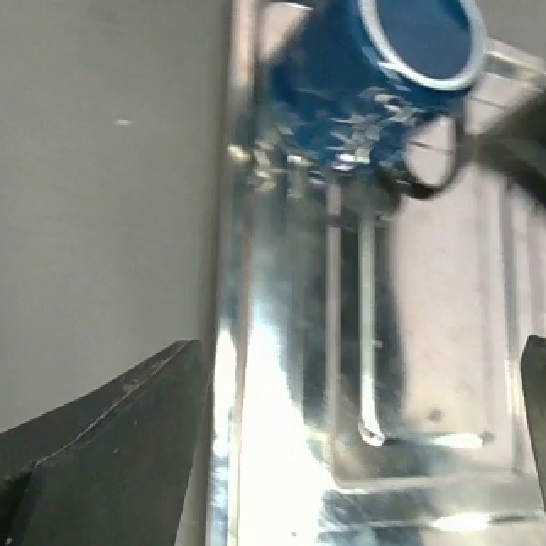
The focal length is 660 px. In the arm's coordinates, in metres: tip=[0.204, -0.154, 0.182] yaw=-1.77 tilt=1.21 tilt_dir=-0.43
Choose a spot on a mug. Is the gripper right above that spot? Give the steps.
Mug: at (374, 60)
Spot straight below the gripper: (164, 405)
Error right in the picture: about 0.057 m
Error up in the picture: about 0.144 m
Picture right, in the arm's axes = (cos(yaw), sin(yaw)) = (cos(-1.77), sin(-1.77)) = (-0.198, -0.980)
Picture up, in the arm's axes = (-sin(yaw), cos(yaw)) = (0.980, -0.198)
Move = error right * picture right + error up * picture up = 0.057 * (-0.198, -0.980) + 0.144 * (0.980, -0.198) = (0.130, -0.084) m
Goal = tip + move = (0.204, -0.154) + (0.130, -0.084) = (0.334, -0.238) m
Distance to move = sqrt(0.130^2 + (-0.084)^2) = 0.155 m
Lined up (within 0.02 m)? 0.155 >= 0.02, so no
